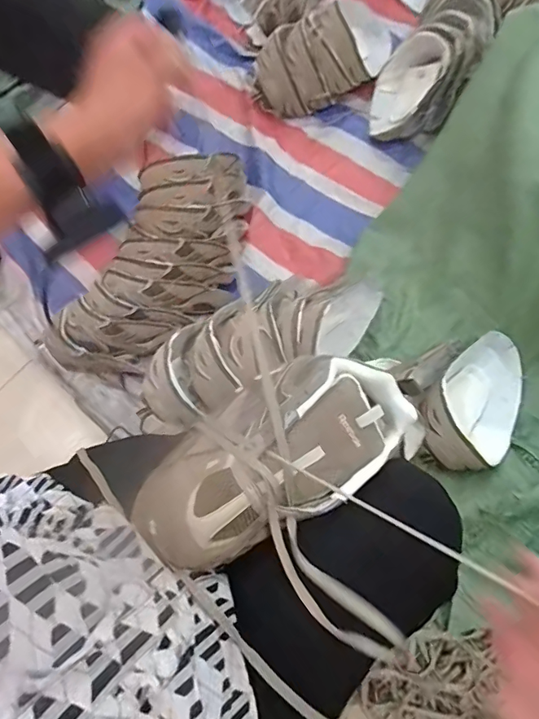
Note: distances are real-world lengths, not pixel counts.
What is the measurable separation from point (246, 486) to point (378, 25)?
1147 mm

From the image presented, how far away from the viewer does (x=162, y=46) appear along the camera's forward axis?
0.35 m

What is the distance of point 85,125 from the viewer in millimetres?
346

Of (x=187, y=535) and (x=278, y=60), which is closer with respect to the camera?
(x=187, y=535)

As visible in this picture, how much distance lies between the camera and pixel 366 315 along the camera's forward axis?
865mm

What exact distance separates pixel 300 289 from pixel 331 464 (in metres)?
0.52

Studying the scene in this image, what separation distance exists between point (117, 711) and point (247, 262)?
2.514 ft

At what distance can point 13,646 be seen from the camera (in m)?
0.21

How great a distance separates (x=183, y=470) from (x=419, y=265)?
2.112 feet

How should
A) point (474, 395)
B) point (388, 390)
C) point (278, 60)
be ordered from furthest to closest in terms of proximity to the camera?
point (278, 60), point (474, 395), point (388, 390)

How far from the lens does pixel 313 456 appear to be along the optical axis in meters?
0.39

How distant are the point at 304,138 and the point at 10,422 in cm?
84.4

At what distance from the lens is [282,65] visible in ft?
3.19

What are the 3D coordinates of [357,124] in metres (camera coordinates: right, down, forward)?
(0.200, -0.532, 1.059)

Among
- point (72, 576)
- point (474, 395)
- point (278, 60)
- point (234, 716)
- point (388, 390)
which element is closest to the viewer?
point (72, 576)

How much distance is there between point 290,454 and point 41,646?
214 millimetres

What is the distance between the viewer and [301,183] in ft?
3.31

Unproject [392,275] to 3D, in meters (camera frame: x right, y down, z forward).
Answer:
(0.231, -0.158, 0.882)

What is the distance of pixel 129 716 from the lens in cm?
23.6

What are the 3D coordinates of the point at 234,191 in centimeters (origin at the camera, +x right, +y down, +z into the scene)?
(-7.0, -33.4, 93.1)

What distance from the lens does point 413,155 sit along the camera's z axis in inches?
40.37

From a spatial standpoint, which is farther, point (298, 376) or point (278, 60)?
point (278, 60)

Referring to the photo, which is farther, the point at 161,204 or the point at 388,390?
the point at 161,204
